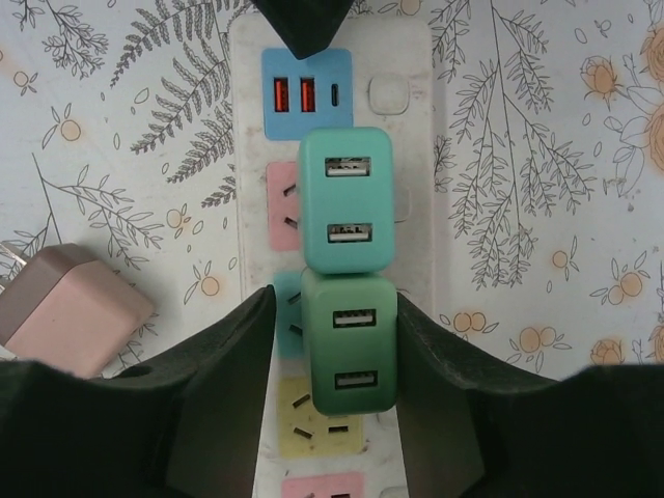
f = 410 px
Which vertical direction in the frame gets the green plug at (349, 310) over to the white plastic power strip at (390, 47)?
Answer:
up
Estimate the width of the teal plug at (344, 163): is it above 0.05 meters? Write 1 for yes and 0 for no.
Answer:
0
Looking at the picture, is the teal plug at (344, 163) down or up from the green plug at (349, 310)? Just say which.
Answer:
up
